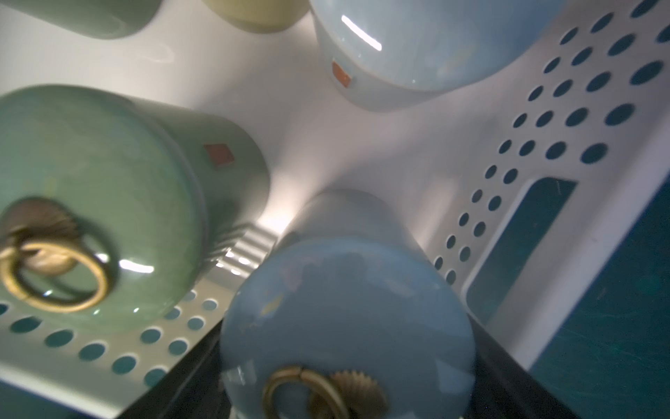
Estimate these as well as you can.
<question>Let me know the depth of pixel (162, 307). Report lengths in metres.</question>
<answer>I'd estimate 0.081 m.</answer>
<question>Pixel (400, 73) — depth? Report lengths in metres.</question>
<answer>Approximately 0.065 m.</answer>
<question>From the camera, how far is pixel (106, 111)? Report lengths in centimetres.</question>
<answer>Somewhere near 6.4 cm.</answer>
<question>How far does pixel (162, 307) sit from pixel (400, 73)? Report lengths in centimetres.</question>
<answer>My estimate is 10.4 cm.</answer>
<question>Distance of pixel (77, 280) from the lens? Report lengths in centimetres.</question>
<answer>It's 6.9 cm away.</answer>
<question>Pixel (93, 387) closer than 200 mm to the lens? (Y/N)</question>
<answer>Y</answer>
